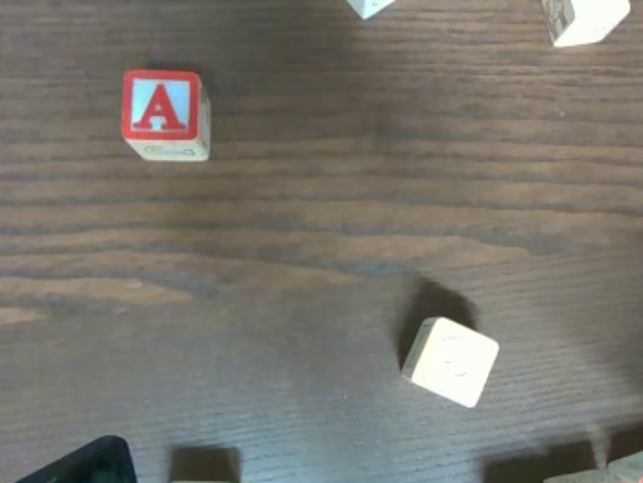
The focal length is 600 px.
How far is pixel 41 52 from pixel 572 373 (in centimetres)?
29.1

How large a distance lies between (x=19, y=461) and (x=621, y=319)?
11.10 inches

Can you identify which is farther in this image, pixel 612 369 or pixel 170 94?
pixel 612 369

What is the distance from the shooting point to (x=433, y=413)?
0.899ft

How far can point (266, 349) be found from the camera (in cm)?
27.8

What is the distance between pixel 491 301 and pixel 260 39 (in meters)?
0.169

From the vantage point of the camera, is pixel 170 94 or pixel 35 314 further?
pixel 35 314

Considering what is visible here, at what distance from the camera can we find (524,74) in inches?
11.81

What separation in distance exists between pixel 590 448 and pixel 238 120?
23.2 centimetres

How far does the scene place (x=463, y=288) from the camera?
0.283 metres

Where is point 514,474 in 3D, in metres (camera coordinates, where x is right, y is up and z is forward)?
(0.092, -0.111, 0.270)

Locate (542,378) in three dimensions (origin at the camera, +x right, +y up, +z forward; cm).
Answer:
(10.7, -6.7, 27.7)

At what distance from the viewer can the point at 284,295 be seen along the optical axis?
0.282m

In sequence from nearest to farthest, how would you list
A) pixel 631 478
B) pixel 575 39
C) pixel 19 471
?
pixel 631 478 → pixel 19 471 → pixel 575 39

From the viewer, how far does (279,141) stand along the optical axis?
0.960 feet

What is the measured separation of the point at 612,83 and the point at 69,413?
1.005ft

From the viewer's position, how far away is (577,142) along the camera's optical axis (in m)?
0.295

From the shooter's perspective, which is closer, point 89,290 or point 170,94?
point 170,94

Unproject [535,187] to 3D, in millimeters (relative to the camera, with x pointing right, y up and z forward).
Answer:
(108, 28, 291)

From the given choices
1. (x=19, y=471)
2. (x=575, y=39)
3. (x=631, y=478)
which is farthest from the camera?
(x=575, y=39)

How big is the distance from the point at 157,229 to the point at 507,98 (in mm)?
181

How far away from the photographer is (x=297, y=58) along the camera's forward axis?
0.299 metres

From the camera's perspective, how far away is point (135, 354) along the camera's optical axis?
27.7cm
